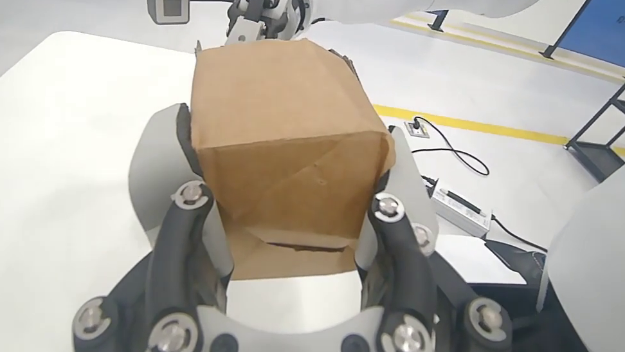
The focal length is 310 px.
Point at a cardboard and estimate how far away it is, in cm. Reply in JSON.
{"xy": [294, 147], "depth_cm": 9.8}
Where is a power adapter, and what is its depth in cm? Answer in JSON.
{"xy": [448, 204], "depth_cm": 122.1}
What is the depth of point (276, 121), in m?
0.10
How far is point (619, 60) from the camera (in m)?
3.27
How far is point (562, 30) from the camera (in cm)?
314.6
